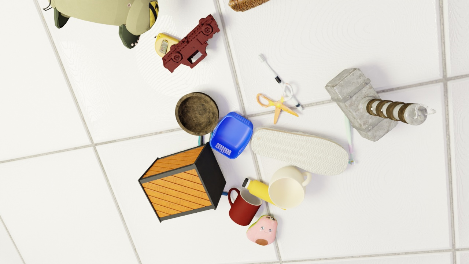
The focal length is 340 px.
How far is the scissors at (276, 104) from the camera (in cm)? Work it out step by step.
Edge pixels: (256, 101), (292, 89)
Physical size parallel to the image plane ≈ 10.0 cm
Size in the image = sqrt((292 - 256)^2 + (101 - 89)^2) = 38 px
Depth = focal length * physical size / size in the image = 340 * 10.0 / 38 = 89.5 cm
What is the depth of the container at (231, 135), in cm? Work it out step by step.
Edge pixels: (243, 117), (220, 153)
Physical size parallel to the image plane ≈ 12.0 cm
Size in the image = sqrt((243 - 220)^2 + (153 - 117)^2) = 43 px
Depth = focal length * physical size / size in the image = 340 * 12.0 / 43 = 94.9 cm
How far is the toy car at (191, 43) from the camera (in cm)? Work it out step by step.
Edge pixels: (165, 68), (216, 21)
Physical size parallel to the image plane ≈ 17.5 cm
Size in the image = sqrt((216 - 165)^2 + (68 - 21)^2) = 69 px
Depth = focal length * physical size / size in the image = 340 * 17.5 / 69 = 86.2 cm
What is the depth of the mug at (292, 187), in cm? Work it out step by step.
Edge pixels: (295, 166), (280, 208)
Physical size parallel to the image plane ≈ 12.1 cm
Size in the image = sqrt((295 - 280)^2 + (208 - 166)^2) = 45 px
Depth = focal length * physical size / size in the image = 340 * 12.1 / 45 = 91.4 cm
